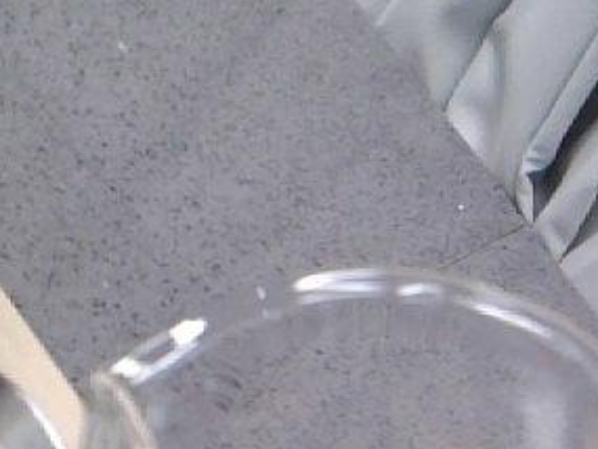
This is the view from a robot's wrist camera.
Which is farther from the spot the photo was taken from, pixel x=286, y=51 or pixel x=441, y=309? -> Pixel x=286, y=51 is further.
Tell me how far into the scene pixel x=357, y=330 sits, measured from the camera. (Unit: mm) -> Looks like 91 mm.
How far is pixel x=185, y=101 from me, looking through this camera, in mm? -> Looks like 459 mm.
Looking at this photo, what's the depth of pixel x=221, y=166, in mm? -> Pixel x=221, y=166 sits about 447 mm away.
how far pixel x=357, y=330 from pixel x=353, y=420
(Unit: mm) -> approx 11 mm
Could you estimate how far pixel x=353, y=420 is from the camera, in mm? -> Roughly 97 mm from the viewpoint.
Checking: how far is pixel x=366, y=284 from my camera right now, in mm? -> Approximately 88 mm.
